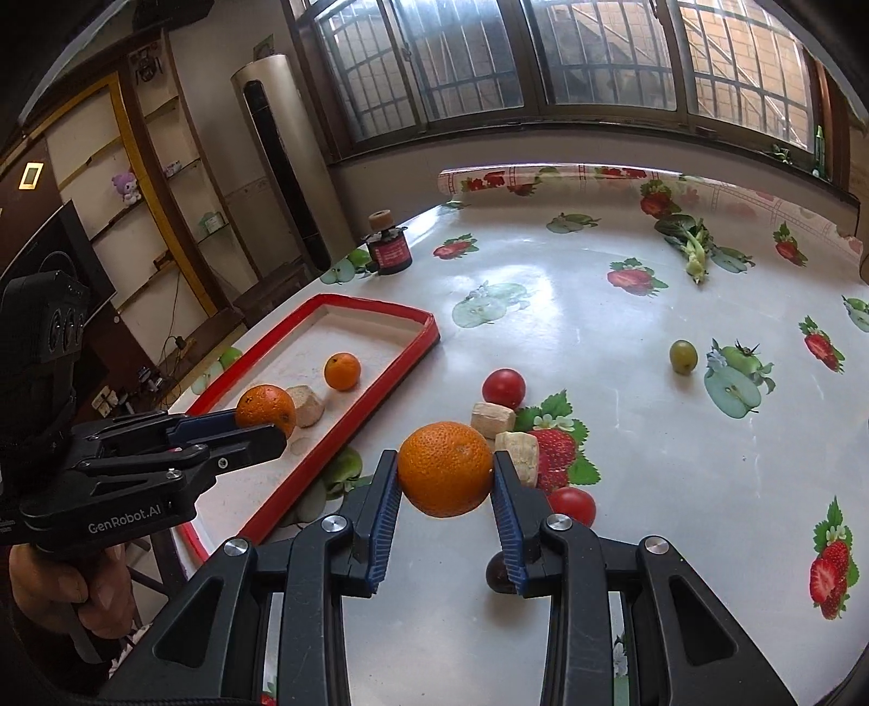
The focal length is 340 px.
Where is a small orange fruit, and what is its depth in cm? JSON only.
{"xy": [445, 461], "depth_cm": 10.7}
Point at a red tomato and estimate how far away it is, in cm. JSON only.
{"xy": [505, 385], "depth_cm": 23.8}
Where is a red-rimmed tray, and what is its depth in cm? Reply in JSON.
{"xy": [390, 336], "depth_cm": 35.4}
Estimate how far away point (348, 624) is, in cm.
15.9
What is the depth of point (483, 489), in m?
0.109
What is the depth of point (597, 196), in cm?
48.8
